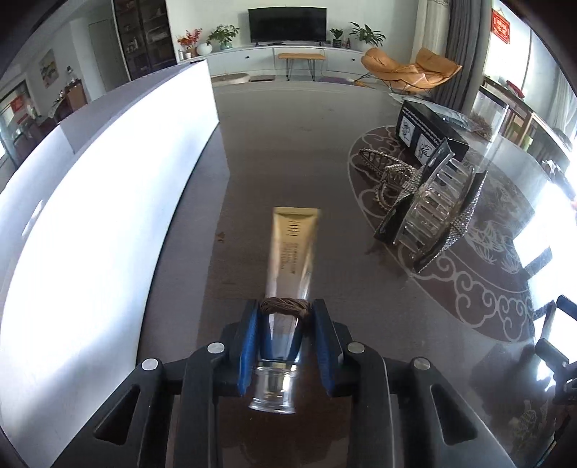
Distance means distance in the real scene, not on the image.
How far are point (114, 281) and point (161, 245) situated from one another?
2.44 inches

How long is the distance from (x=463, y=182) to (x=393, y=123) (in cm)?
23.2

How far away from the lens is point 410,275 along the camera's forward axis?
143mm

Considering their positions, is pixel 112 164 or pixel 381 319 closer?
pixel 112 164

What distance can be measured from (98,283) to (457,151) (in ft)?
0.999

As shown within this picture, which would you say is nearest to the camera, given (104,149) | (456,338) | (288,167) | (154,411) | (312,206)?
(154,411)

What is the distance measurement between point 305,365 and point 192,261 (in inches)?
4.16

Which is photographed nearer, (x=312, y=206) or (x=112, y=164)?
(x=112, y=164)

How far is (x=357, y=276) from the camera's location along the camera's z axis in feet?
0.474

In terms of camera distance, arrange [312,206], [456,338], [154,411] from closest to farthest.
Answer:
[154,411] < [456,338] < [312,206]

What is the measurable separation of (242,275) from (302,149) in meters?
0.157

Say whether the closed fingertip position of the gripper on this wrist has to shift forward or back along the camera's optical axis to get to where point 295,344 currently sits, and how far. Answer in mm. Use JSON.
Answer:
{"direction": "back", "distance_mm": 29}

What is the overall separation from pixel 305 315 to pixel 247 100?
1.223ft

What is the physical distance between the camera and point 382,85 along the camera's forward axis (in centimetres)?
154.5

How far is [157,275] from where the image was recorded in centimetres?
14.7

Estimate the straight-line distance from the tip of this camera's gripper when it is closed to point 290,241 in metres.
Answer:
0.041

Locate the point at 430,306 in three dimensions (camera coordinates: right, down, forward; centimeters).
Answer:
(10.4, 4.0, 12.9)

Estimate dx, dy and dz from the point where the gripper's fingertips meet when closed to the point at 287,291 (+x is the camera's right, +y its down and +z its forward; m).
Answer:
(0.003, -0.012, -0.010)

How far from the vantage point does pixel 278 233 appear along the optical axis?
141 millimetres

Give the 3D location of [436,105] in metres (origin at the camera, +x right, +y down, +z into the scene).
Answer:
(0.359, -0.338, 0.340)

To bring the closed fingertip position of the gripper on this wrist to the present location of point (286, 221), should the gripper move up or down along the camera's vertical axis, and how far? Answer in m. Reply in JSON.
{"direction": "up", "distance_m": 0.054}

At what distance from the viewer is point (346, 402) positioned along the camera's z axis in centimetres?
10.2

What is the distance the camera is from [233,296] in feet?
0.458

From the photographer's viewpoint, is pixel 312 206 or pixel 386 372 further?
pixel 312 206

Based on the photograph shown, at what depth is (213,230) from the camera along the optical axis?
16.8 centimetres

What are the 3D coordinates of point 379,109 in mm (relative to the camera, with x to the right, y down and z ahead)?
(168, -243, 303)

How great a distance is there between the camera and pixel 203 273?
0.148m
